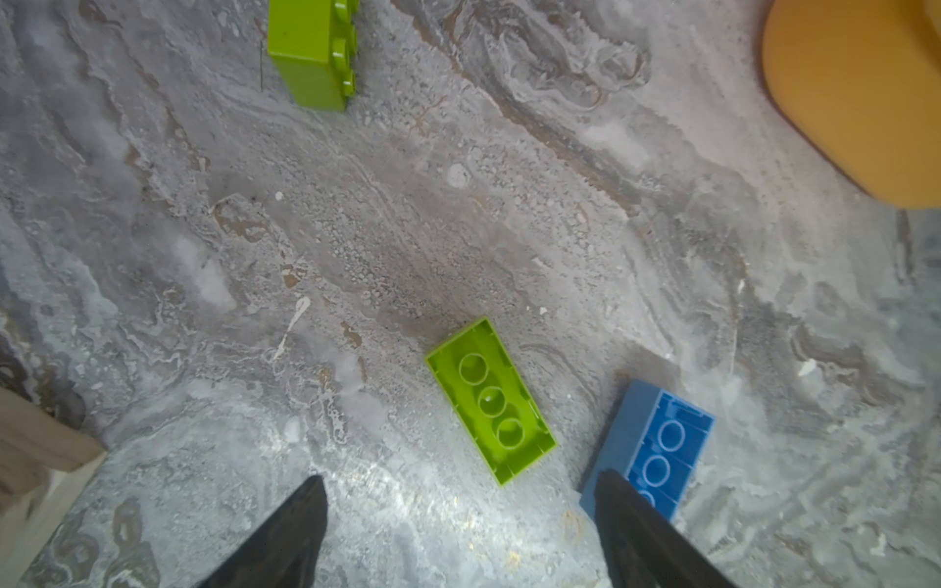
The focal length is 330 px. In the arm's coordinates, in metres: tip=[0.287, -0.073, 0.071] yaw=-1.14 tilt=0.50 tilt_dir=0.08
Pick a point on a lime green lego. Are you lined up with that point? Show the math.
Lime green lego: at (475, 372)
Spot straight below the gripper: (440, 416)
Error right in the picture: about 0.014 m
Error up in the picture: about 0.020 m
Picture right, in the arm's axes = (cos(yaw), sin(yaw)) = (cos(-1.14), sin(-1.14)) = (0.418, -0.909)
Picture up, in the arm's axes = (-sin(yaw), cos(yaw)) = (0.909, 0.418)
Move = error right * picture right + error up * picture up = 0.014 * (0.418, -0.909) + 0.020 * (0.909, 0.418) = (0.024, -0.004) m
Goal = tip + move = (0.287, -0.073) + (0.024, -0.004) = (0.311, -0.077) m
Distance to move = sqrt(0.024^2 + (-0.004)^2) = 0.024 m
Lined up (within 0.02 m)? 0.024 >= 0.02, so no
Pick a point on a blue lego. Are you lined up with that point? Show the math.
Blue lego: at (658, 433)
Spot straight below the gripper: (440, 416)
Error right in the picture: about 0.093 m
Error up in the picture: about -0.005 m
Picture right, in the arm's axes = (cos(yaw), sin(yaw)) = (cos(-1.14), sin(-1.14)) = (0.418, -0.909)
Picture up, in the arm's axes = (-sin(yaw), cos(yaw)) = (0.909, 0.418)
Move = error right * picture right + error up * picture up = 0.093 * (0.418, -0.909) + (-0.005) * (0.909, 0.418) = (0.034, -0.087) m
Goal = tip + move = (0.287, -0.073) + (0.034, -0.087) = (0.321, -0.160) m
Distance to move = sqrt(0.034^2 + (-0.087)^2) = 0.093 m
Lined up (within 0.02 m)? 0.093 >= 0.02, so no
